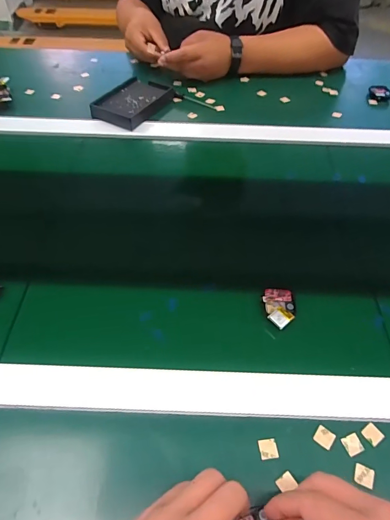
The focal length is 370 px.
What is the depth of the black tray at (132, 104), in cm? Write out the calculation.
Edge pixels: (91, 116), (174, 92)
True size ≈ 15.9 cm
Size in pixels = √((174 − 91)² + (116 − 92)²) = 86 px
Distance from the camera = focal length × true size / size in pixels = 370 × 15.9 / 86 = 68.4 cm
